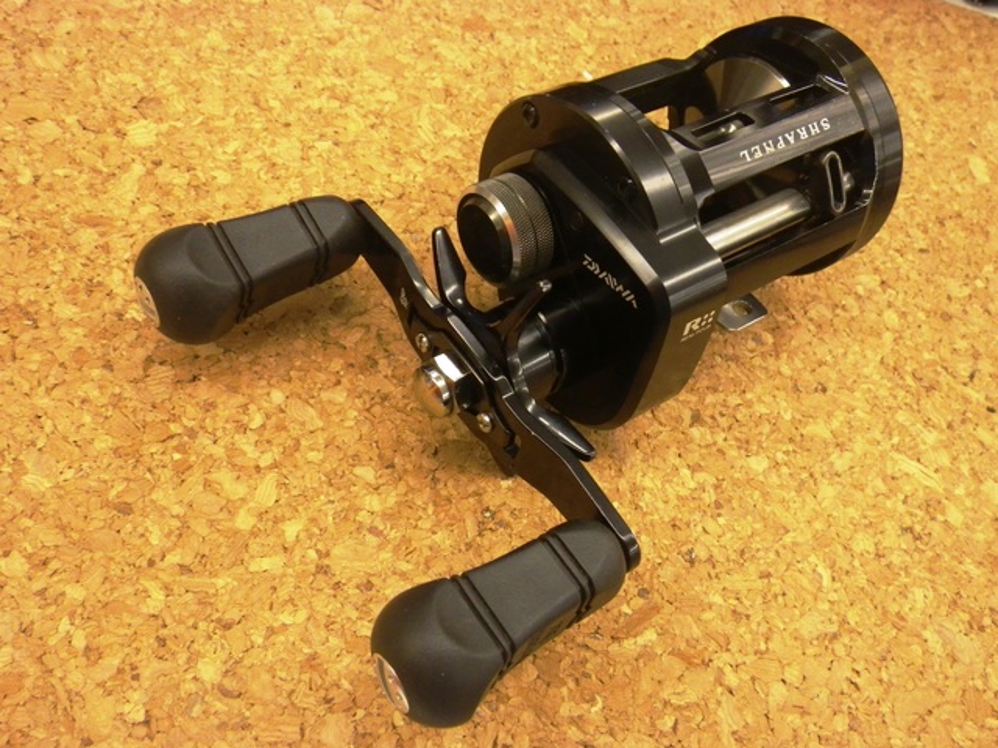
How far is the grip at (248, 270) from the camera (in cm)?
19.6
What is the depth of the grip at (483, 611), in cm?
16.3
